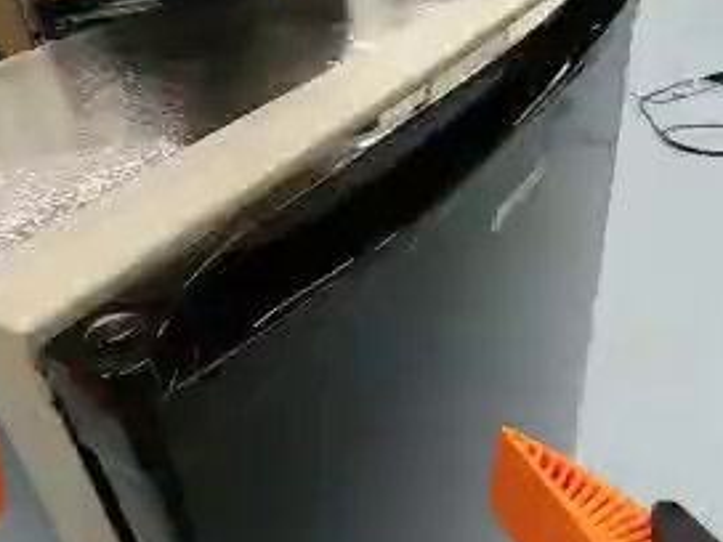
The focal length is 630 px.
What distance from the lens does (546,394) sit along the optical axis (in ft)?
1.587

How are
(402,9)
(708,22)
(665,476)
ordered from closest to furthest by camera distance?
(402,9)
(665,476)
(708,22)

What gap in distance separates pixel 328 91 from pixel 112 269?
158 millimetres

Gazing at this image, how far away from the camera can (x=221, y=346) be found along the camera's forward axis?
0.532ft

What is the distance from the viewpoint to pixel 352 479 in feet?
0.782

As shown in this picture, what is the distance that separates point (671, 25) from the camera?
11.016 ft

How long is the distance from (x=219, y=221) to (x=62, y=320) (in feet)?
0.197

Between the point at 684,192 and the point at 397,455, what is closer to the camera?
the point at 397,455

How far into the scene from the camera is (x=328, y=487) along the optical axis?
0.225m

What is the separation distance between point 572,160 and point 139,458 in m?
0.329

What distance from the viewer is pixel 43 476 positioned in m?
0.197

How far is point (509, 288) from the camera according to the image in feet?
1.143

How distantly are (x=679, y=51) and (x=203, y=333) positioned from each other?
327.9 centimetres

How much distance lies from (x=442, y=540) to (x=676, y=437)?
3.012 ft

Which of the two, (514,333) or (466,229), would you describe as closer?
(466,229)

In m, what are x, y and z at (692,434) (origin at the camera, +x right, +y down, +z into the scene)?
(0.535, 0.273, 1.137)

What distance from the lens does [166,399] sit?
0.482ft

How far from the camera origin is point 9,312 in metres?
0.155

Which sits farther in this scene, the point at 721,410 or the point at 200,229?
the point at 721,410

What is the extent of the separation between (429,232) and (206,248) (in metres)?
0.096

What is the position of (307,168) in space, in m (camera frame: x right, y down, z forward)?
(-0.020, -0.036, 0.229)

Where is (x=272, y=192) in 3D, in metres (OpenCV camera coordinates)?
(-0.030, -0.026, 0.214)

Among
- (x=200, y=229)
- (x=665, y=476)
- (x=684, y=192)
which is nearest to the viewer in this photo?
(x=200, y=229)
